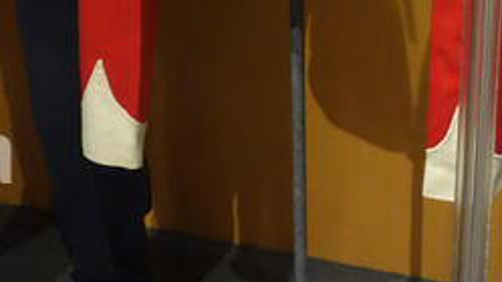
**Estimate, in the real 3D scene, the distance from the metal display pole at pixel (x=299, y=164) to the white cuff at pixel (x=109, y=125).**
about 0.22 meters

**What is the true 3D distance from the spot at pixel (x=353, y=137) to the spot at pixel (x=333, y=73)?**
about 0.09 meters

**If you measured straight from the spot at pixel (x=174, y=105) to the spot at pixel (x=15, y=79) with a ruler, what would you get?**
about 0.21 meters

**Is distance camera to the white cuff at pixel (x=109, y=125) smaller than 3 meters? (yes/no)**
yes

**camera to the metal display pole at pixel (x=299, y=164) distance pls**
about 1.91 meters

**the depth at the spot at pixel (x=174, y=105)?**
about 2.08 meters

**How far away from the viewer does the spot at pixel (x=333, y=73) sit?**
about 2.11 meters

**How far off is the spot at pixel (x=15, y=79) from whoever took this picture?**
about 1.99 meters

